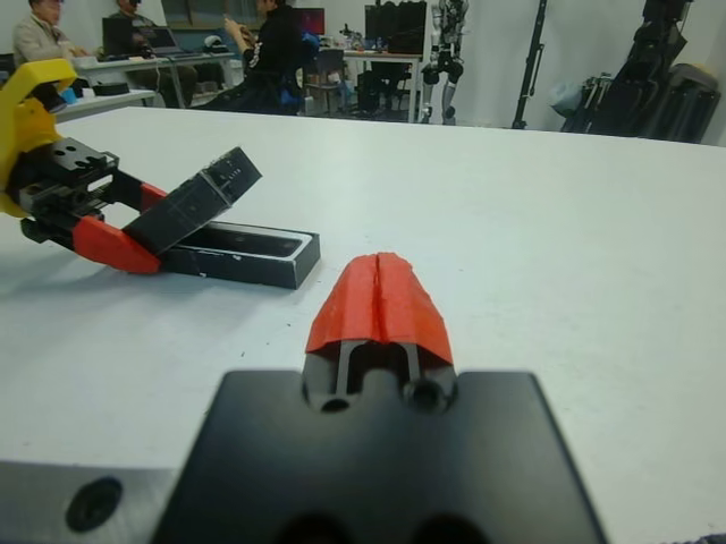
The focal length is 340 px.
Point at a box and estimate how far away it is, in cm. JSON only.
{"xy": [244, 270], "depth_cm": 22.9}
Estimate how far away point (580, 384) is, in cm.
17.2
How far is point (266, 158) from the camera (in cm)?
46.6
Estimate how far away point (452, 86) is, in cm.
247.0
